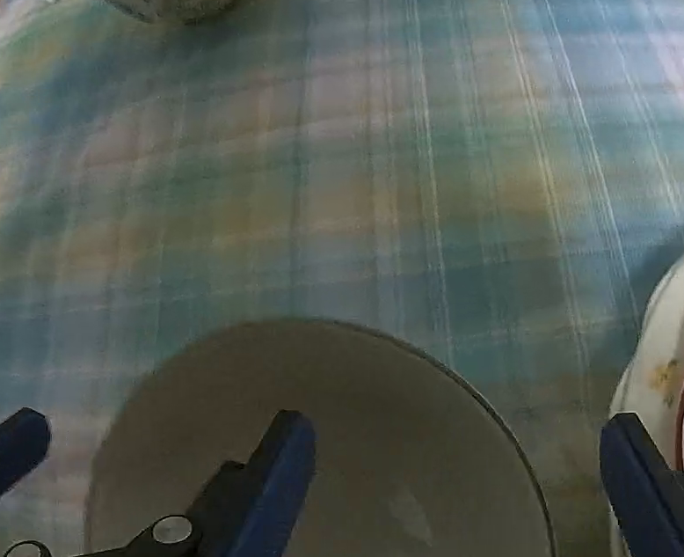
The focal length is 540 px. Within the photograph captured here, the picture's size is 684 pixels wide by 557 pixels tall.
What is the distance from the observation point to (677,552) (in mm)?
63

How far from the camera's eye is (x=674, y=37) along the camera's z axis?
0.756 ft

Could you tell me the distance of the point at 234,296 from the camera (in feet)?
0.748

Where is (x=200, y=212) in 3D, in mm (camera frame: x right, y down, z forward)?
(-68, -31, 249)

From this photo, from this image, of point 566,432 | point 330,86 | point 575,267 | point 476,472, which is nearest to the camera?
point 476,472

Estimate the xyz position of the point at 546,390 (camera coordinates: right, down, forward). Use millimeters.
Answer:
(74, 41, 184)

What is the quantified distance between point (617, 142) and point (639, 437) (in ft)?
0.551

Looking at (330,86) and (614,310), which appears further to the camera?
(330,86)

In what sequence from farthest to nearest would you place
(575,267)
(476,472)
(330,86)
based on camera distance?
(330,86)
(575,267)
(476,472)

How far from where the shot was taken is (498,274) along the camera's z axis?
205 millimetres

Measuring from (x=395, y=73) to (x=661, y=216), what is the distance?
14.4 centimetres

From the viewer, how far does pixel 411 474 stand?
0.138 m

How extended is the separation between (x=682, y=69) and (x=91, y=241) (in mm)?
315

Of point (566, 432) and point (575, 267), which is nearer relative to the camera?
point (566, 432)

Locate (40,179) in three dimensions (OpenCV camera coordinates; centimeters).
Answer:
(-18.6, -5.8, 28.9)

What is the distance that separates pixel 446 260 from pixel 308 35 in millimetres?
156

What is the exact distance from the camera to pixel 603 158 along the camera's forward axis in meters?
0.213

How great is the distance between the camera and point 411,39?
26.2cm

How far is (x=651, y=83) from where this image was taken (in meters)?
0.222

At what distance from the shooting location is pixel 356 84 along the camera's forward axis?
0.257m

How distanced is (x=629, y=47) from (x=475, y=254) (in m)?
0.146

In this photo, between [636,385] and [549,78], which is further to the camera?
[549,78]

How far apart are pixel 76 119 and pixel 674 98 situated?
0.340 metres
